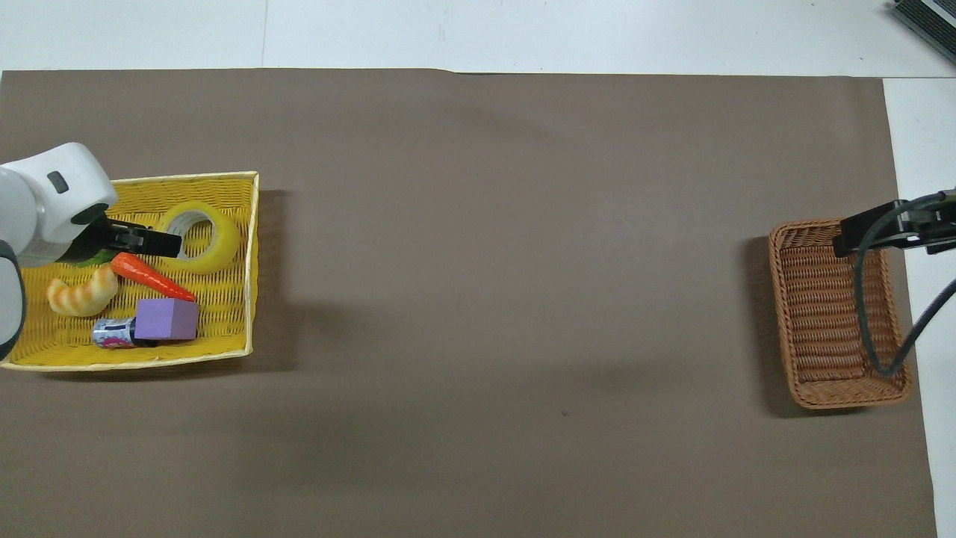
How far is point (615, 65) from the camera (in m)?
0.940
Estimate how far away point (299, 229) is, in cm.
89.1
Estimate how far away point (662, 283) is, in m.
0.887
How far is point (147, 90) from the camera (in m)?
0.925
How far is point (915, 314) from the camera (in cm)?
87.7
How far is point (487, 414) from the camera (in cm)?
84.9
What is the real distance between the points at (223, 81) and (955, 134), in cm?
132.8
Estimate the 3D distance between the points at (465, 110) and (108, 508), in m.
0.877
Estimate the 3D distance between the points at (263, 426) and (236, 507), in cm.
12.9
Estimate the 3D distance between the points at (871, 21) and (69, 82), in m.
1.486
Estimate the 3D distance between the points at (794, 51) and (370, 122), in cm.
79.1
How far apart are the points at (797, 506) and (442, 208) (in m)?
0.764
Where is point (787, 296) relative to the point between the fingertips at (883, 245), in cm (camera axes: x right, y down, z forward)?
10.9, 6.8, 33.5
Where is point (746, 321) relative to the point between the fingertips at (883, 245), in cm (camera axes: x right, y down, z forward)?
6.0, 11.3, 37.1
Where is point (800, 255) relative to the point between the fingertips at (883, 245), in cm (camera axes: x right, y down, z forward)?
15.0, -0.1, 36.8
